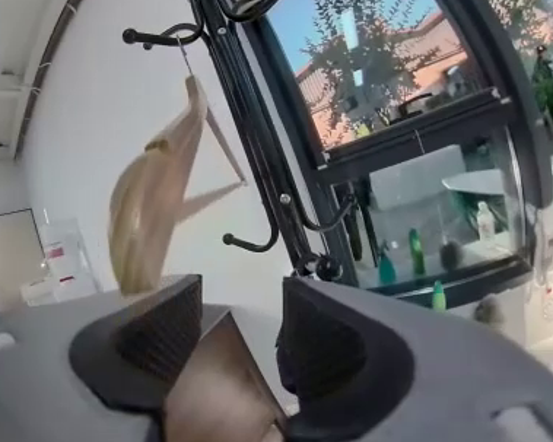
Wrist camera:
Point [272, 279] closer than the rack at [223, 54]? no
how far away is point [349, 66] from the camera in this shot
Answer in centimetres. Maybe 62.7cm.
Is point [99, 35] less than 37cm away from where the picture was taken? no
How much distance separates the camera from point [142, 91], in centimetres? The camera is 63.3cm from point [142, 91].
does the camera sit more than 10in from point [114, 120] yes
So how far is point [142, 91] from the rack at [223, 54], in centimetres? They're about 65.5cm apart.
